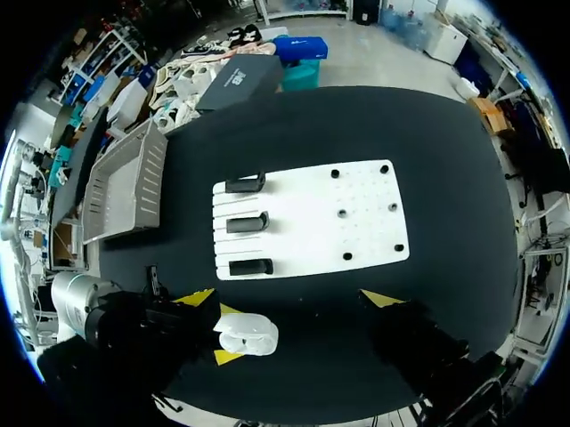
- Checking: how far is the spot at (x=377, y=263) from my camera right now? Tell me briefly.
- I'd say 25 cm.
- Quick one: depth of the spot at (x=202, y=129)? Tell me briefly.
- 34 cm from the camera.
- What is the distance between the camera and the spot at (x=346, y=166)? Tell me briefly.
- Estimated at 27 cm.
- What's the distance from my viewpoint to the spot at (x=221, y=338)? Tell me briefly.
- Around 13 cm.
